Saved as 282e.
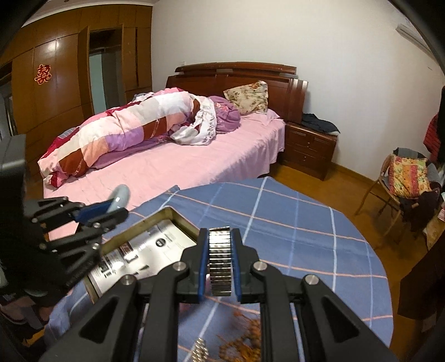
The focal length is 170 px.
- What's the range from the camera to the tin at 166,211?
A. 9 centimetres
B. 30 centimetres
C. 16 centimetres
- B
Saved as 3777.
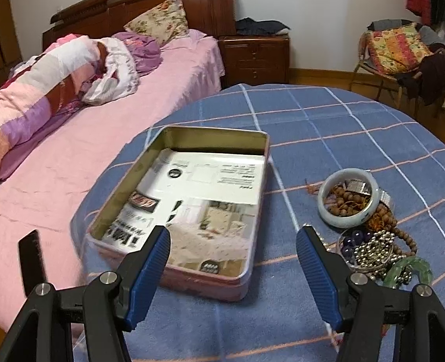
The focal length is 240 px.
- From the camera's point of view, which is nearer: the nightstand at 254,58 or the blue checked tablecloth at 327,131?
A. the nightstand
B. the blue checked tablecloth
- B
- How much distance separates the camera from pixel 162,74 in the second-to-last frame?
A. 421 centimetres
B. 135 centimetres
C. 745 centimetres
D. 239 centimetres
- D
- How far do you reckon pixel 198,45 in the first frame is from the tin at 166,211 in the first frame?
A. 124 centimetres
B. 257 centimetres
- B
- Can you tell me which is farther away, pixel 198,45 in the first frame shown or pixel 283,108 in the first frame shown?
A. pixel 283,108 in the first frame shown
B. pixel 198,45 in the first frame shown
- B
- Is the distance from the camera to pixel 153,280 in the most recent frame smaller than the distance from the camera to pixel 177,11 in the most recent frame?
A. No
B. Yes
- B
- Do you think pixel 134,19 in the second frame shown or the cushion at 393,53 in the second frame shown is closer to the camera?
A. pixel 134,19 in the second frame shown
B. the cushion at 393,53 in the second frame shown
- B
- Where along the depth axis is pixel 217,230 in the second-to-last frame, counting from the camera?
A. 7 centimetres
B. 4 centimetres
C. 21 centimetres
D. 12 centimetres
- D
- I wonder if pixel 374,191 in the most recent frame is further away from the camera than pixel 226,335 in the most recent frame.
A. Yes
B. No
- A
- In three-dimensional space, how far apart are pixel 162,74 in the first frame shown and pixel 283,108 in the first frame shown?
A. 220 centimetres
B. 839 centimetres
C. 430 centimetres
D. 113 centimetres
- A
